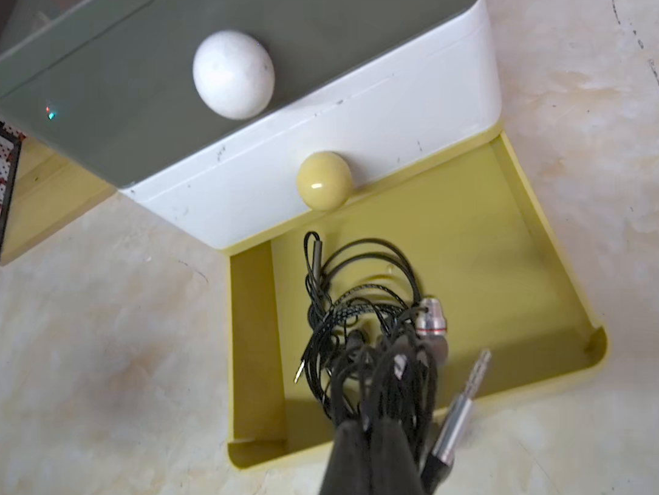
Q: Suppose the gripper picks items starting from the bottom of the frame and working up. Which of the yellow knob at (322, 177) or the white knob at (234, 75) does it pick second?
[1] the white knob
[2] the yellow knob
A: [1]
Q: If y grows downward from the top of the photo, does the yellow knob at (322, 177) have a bigger y than the white knob at (234, 75)?
[1] no
[2] yes
A: [2]
